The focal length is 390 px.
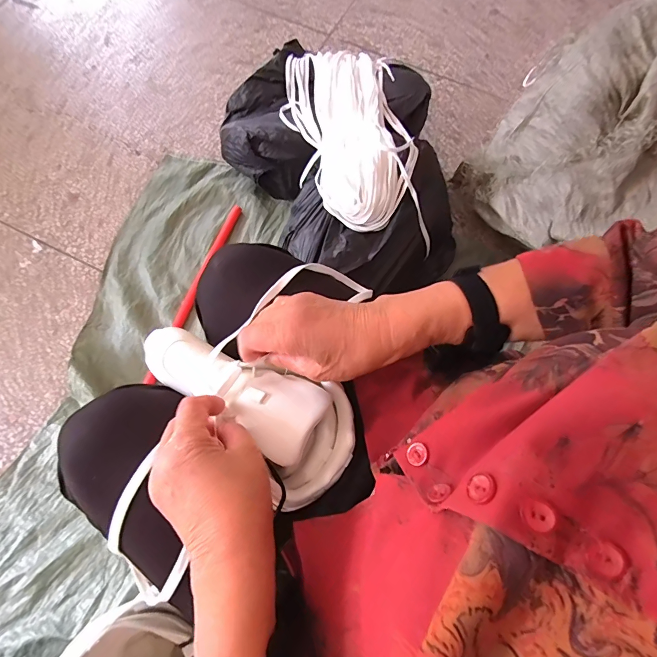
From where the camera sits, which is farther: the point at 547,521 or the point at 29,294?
the point at 29,294

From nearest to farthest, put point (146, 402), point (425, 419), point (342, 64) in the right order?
point (425, 419) < point (146, 402) < point (342, 64)

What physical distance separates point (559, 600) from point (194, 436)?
0.221m

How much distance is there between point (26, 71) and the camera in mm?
1114

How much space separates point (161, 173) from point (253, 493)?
0.987 metres

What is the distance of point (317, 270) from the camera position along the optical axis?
1.415ft

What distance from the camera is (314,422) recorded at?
13.11 inches

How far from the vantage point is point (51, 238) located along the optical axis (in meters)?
0.942

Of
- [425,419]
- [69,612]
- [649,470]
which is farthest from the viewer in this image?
[69,612]

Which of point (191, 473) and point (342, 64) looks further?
point (342, 64)

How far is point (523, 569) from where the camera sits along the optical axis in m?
0.145

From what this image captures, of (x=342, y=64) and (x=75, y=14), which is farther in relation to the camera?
(x=75, y=14)

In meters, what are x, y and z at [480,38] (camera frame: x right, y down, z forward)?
(0.483, -0.922, 1.225)

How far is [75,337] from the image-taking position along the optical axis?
0.863 metres

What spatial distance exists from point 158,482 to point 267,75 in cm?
94.5

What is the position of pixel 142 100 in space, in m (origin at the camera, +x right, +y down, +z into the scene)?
(-0.528, -0.650, 1.096)

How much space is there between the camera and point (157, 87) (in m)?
1.117

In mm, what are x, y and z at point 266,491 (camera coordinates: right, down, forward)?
(-43, 112, 265)

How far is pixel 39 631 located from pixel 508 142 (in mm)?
1302

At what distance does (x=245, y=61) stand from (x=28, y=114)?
624 millimetres

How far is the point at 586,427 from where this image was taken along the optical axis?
15.4 centimetres

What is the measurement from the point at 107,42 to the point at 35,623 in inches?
58.51

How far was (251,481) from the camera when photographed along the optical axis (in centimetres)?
26.1
